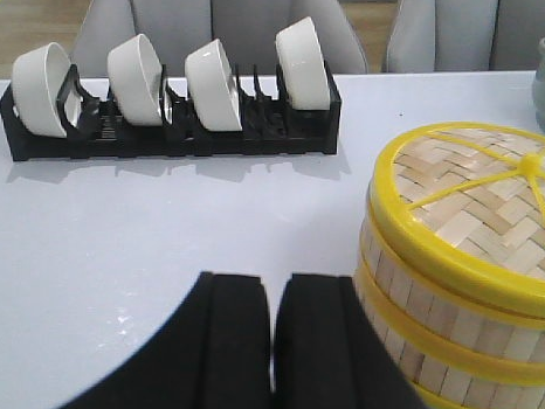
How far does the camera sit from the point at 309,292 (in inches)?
4.24

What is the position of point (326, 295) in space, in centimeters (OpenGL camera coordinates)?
(1.0, -1.7, -10.7)

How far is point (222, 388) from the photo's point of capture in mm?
81

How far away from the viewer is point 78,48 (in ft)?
2.941

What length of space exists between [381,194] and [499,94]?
0.550 m

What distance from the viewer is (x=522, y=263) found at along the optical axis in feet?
1.255

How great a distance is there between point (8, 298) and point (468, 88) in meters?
0.715

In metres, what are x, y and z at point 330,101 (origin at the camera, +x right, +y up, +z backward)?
(0.071, 0.127, -0.701)

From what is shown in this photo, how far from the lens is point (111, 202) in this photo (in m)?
0.650

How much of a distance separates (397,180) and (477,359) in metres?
0.142

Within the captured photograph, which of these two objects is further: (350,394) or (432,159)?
(432,159)

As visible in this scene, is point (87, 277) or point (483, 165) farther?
point (87, 277)

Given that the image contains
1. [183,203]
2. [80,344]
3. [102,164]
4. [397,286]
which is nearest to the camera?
[397,286]

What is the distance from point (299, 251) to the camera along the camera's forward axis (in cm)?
59.7

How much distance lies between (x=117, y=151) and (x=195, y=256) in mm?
206

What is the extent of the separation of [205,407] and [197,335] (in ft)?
0.049

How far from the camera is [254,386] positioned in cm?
8.2

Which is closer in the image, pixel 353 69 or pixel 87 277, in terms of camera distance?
pixel 87 277

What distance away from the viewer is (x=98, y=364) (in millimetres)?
484

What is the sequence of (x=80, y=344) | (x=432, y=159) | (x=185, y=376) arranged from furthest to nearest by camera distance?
(x=80, y=344) > (x=432, y=159) > (x=185, y=376)

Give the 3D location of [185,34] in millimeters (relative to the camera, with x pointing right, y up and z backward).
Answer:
(-152, 296, -992)

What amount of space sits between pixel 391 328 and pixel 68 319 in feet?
0.928

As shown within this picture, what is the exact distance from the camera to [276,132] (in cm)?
73.2
